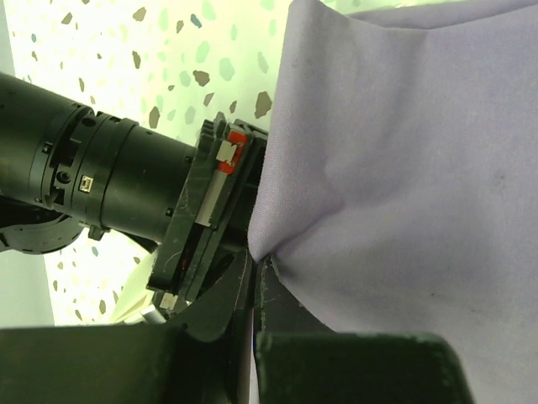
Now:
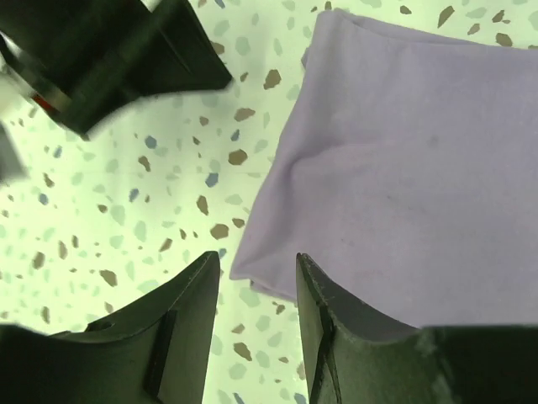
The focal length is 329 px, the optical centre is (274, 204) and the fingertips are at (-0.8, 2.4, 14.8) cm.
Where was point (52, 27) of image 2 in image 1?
out of view
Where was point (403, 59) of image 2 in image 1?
[422, 57]
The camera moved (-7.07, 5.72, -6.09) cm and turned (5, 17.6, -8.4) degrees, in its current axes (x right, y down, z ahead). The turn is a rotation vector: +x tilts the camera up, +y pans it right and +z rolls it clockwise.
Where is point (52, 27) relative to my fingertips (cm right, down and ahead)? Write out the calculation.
Same point in image 1: out of view, so can't triangulate
Estimated depth: about 16.8 cm
Right of the camera: about -11.5 cm
Down from the camera: about -9.2 cm
Offset = (right, down, depth) - fingertips = (-11.5, -9.2, 16.8) - (-0.8, 2.4, 14.8) = (-10.7, -11.6, 2.0) cm
If I closed now, would that point be between the fingertips? no
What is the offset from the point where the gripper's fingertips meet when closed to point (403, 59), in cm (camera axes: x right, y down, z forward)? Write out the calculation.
Same point in image 1: (422, 57)
Lens distortion: small
Without the rotation = (422, 57) rotated by (-5, -17.6, 8.4) degrees = (325, 115)
Shift in x = 325 - 403 = -78 px
Pixels from centre = 325 - 274 = 51 px
Depth = (focal length * move right - pixels from centre * move ahead) / shift = (329 * (-7.07) - 51 * (-6.09)) / (-78) = (-2326.03 - (-310.59)) / (-78) = -2015.44 / (-78) = 25.8 cm
Right of the camera: about 10.3 cm
Down from the camera: about -11.6 cm
Offset = (right, down, depth) - fingertips = (10.3, -11.6, 25.8) - (-0.8, 2.4, 14.8) = (11.1, -14.0, 11.0) cm
If I closed now, would that point be between the fingertips? no
